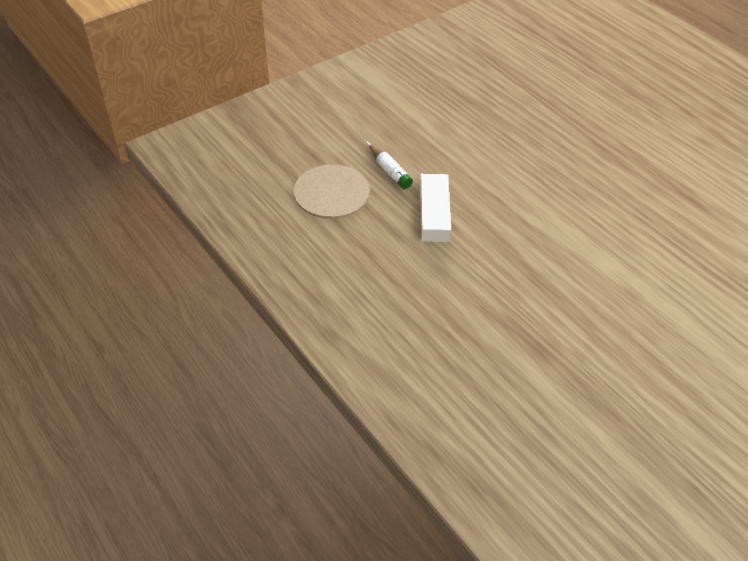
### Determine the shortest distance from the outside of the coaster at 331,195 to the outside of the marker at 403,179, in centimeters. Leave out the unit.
3

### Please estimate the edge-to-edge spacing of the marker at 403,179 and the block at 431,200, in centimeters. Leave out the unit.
1

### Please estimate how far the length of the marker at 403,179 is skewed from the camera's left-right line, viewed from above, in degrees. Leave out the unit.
57

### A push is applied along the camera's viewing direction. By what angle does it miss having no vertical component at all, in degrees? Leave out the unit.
49

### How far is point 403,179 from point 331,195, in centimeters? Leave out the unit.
10

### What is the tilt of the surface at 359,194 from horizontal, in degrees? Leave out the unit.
0

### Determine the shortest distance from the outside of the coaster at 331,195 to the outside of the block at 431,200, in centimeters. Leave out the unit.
7

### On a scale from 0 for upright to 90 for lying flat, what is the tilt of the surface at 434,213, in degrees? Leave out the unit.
90

